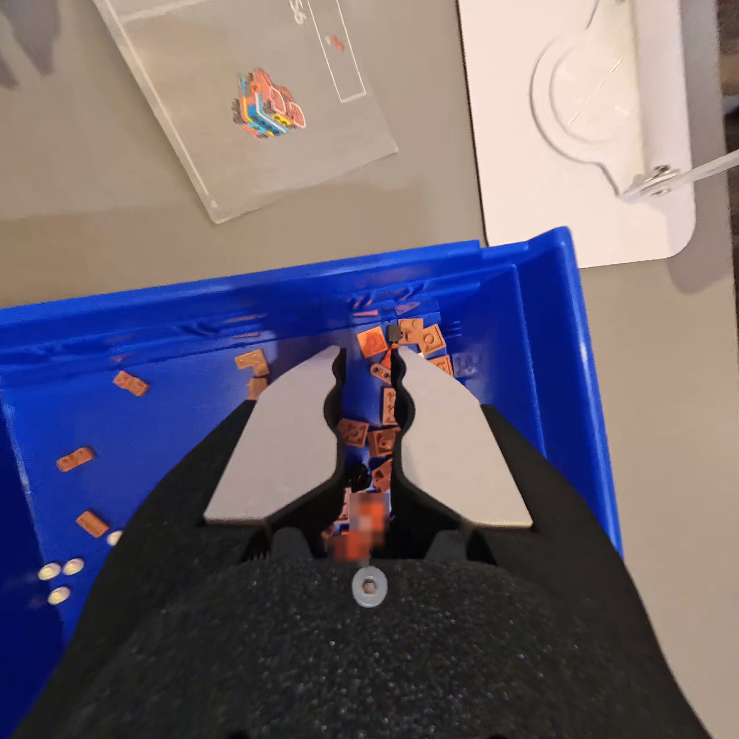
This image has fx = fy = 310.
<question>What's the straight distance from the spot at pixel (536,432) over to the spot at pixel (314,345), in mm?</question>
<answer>I get 132 mm.</answer>
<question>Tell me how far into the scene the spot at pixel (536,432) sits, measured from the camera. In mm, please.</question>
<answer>141 mm from the camera.</answer>
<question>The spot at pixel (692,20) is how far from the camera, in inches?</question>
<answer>I'd estimate 9.0 in.</answer>
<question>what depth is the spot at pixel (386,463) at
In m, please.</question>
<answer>Estimated at 0.204 m.</answer>
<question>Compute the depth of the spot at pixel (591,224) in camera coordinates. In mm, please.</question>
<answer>Around 221 mm.</answer>
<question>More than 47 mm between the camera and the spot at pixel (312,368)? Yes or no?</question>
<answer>yes</answer>
